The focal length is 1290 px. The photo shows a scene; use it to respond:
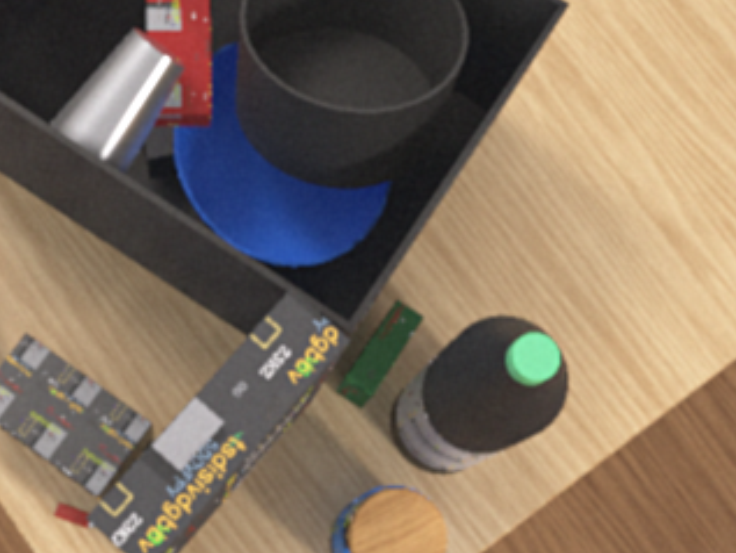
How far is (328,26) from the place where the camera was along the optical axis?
1.08 m

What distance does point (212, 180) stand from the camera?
107.5 cm

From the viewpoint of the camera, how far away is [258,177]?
1096 millimetres

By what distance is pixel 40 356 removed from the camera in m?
1.01

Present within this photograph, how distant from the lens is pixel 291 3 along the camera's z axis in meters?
1.05

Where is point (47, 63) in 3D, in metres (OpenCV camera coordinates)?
(-0.286, -0.190, 1.143)

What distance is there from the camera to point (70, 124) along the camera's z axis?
0.94 m

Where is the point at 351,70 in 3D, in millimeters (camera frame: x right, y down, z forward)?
(-14, -167, 1065)

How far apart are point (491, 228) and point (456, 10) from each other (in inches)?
9.26

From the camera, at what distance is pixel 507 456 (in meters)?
1.12

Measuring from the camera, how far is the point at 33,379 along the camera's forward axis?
1.00 m

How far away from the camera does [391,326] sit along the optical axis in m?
1.05

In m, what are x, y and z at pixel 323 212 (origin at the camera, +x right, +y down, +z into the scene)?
(-0.039, -0.054, 1.109)
